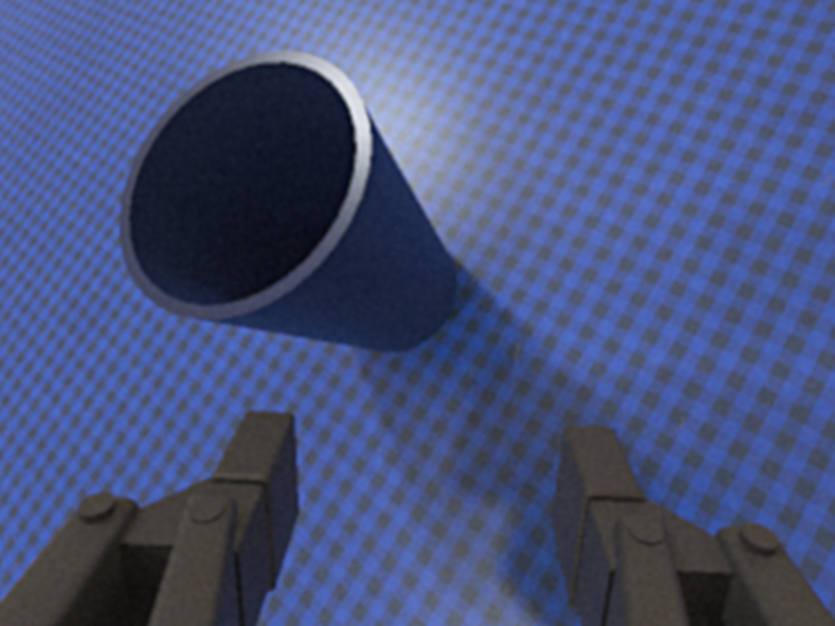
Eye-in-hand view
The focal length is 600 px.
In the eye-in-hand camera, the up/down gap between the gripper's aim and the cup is 1.1 in up.
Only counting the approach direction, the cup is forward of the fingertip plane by 3.5 in.
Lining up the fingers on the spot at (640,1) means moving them 3.0 in to the right and 3.6 in up.
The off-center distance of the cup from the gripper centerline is 2.0 in to the left.
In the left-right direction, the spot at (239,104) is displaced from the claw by 2.0 in to the left.
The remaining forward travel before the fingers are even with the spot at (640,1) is 6.1 in.
